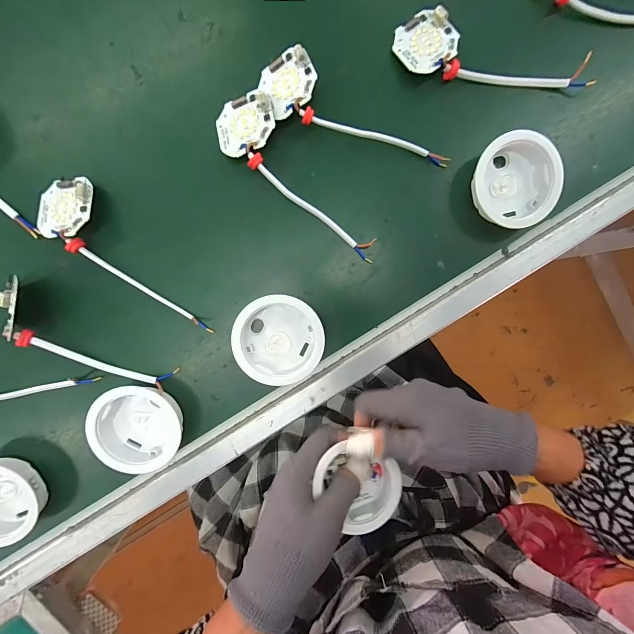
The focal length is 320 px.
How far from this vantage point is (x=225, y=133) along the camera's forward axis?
0.899 ft

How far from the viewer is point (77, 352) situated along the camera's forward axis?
11.29 inches

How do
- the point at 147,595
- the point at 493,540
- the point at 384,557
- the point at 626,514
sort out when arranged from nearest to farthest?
1. the point at 626,514
2. the point at 493,540
3. the point at 384,557
4. the point at 147,595

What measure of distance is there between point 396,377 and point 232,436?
0.684 ft

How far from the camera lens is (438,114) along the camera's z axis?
27.7 cm

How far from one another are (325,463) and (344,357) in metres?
0.091

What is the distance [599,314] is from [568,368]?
201mm

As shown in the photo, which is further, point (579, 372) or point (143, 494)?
point (579, 372)

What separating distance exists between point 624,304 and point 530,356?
0.296 m

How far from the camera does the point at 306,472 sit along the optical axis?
0.802 feet

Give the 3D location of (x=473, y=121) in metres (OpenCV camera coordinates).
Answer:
(0.134, -0.164, 0.277)

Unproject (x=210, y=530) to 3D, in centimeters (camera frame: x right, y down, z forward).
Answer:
(-12.9, 26.4, 38.8)

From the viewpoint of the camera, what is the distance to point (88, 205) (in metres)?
0.266

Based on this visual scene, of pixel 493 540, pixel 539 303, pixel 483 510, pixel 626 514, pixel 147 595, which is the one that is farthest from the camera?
pixel 539 303

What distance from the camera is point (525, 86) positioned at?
28.0cm

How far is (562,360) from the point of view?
1.046m

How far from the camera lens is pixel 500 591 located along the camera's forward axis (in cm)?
18.0

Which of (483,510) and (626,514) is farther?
(483,510)

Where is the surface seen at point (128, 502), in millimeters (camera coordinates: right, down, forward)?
(-166, 167, 288)

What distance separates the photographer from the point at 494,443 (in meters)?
0.215

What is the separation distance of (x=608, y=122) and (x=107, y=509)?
1.832ft

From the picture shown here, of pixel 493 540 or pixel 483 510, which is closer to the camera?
pixel 493 540

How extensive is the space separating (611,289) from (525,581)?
1.061 metres
